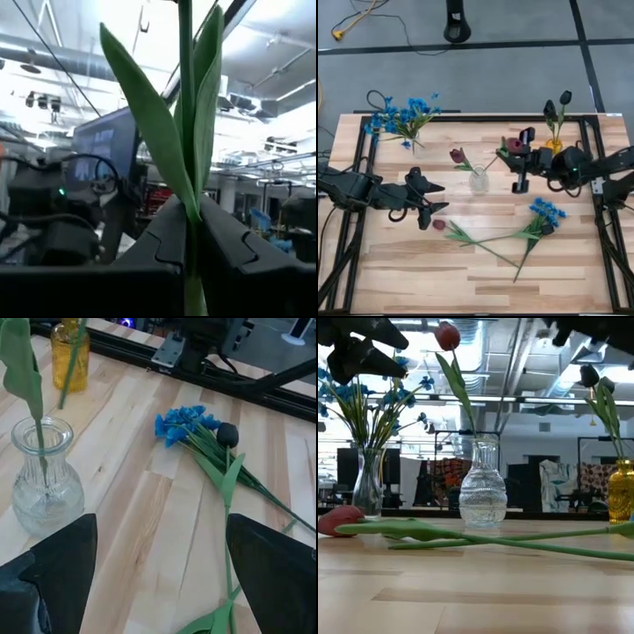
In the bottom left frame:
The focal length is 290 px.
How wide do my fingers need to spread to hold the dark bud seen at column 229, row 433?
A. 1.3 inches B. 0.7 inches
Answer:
A. 1.3 inches
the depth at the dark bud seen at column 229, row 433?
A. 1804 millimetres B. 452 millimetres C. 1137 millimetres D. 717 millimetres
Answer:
B. 452 millimetres
